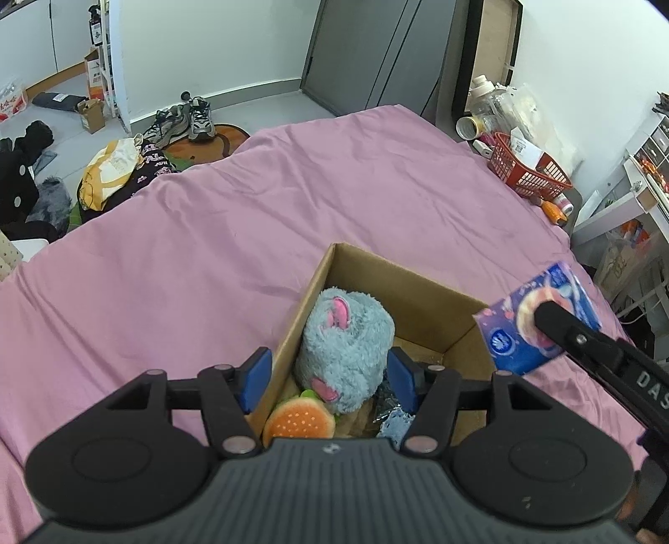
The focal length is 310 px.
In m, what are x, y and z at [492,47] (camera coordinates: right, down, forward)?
(0.451, -0.640, 0.597)

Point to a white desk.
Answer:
(619, 201)

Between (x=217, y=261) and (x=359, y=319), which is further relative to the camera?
(x=217, y=261)

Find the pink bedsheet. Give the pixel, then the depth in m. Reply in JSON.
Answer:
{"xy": [208, 260], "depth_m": 0.309}

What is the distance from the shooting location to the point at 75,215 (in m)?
0.735

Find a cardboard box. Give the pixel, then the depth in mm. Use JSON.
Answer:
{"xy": [422, 293], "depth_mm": 253}

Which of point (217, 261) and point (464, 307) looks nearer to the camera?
point (464, 307)

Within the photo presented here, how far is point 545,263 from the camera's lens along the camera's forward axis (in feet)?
1.423

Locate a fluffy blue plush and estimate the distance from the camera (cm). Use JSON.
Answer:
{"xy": [345, 342], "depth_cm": 22.4}

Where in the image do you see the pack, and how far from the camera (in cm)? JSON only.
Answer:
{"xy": [530, 322], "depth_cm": 15.2}

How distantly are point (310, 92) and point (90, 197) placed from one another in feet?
3.926

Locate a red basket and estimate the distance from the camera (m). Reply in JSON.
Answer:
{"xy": [527, 171], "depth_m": 0.486}

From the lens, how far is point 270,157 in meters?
0.399

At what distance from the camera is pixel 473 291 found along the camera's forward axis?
1.185ft

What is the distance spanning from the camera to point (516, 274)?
15.57 inches

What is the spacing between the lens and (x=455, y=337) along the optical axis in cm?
27.7

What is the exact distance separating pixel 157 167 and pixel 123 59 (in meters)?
0.524

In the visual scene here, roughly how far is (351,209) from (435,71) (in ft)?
3.050

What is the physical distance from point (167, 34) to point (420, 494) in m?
1.318

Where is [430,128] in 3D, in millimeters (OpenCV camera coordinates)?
(203, -305, 557)

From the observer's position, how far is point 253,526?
1.48 inches

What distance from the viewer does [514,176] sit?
0.518 metres

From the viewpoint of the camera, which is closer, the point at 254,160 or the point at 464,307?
the point at 464,307
